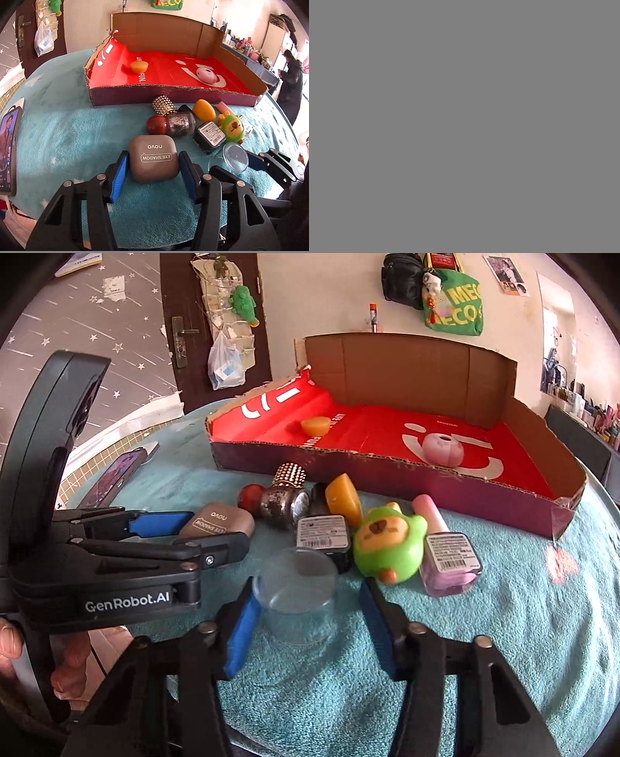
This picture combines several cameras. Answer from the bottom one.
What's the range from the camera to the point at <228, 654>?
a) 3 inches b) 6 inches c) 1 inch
a
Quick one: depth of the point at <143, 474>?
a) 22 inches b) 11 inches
b
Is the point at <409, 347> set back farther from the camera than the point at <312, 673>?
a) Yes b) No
a
